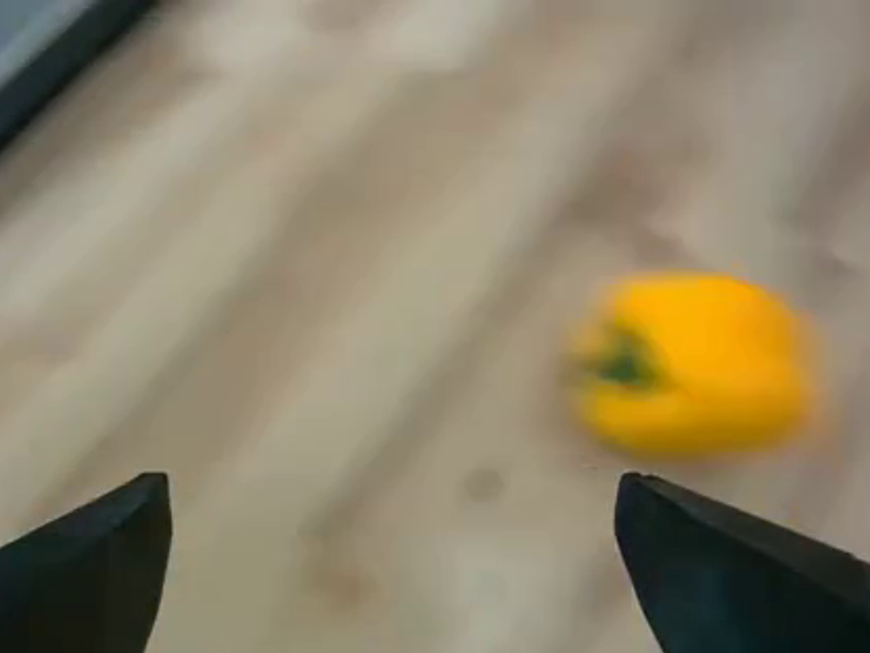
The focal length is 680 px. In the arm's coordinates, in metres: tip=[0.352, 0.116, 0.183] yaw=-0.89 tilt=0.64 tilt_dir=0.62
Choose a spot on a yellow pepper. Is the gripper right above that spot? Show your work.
Yellow pepper: pixel (691, 361)
Going straight down, the gripper lands at: (345, 552)
Offset right in the image ≈ 0.124 m
Offset up in the image ≈ 0.064 m
Image right, in the arm's axes = (cos(yaw), sin(yaw)) = (cos(-0.89), sin(-0.89)) = (0.629, -0.777)
Image up, in the arm's axes = (-sin(yaw), cos(yaw)) = (0.777, 0.629)
Move = offset right * image right + offset up * image up = 0.124 * (0.629, -0.777) + 0.064 * (0.777, 0.629) = (0.128, -0.056) m
Goal = tip + move = (0.352, 0.116) + (0.128, -0.056) = (0.480, 0.060) m
Distance to move = sqrt(0.128^2 + (-0.056)^2) = 0.140 m
Lined up (within 0.02 m)? 0.140 >= 0.02, so no
